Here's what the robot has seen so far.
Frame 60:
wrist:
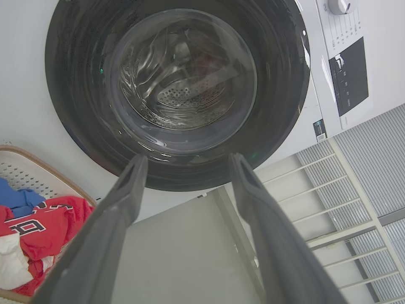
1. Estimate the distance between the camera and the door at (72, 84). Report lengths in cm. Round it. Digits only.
37
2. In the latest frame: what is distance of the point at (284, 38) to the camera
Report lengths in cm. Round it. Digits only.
35
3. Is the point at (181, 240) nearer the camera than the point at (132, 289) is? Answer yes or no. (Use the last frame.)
No
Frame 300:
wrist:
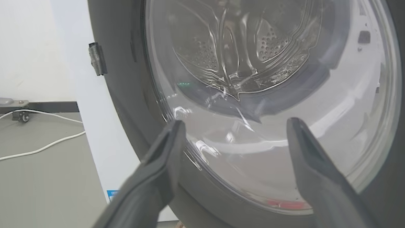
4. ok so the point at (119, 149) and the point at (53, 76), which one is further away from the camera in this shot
point at (53, 76)
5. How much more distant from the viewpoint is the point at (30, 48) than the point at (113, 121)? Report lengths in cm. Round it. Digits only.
54
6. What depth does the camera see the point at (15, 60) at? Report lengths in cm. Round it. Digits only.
106
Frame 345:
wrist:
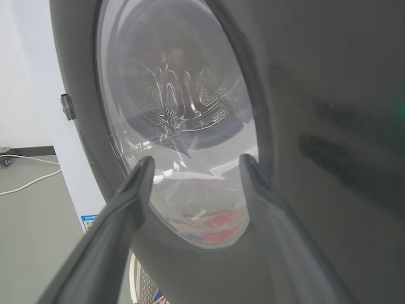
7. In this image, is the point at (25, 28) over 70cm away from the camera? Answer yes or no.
No
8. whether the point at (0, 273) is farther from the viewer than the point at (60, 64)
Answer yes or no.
Yes
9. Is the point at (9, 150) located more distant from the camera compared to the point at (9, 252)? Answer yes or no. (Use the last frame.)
Yes
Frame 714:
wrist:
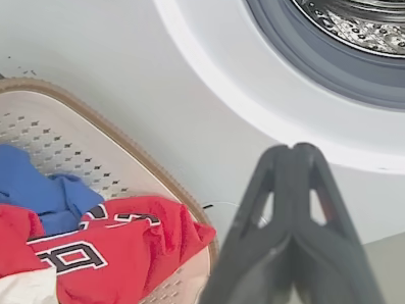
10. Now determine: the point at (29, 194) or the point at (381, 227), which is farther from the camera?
point at (381, 227)
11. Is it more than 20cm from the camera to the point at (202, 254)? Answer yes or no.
Yes
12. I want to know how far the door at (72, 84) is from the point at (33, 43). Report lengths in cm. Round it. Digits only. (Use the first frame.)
10
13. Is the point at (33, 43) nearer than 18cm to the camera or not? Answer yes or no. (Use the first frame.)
No
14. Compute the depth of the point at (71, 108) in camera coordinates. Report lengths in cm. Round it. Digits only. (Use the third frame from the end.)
117
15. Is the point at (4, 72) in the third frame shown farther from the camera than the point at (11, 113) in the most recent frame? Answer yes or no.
Yes
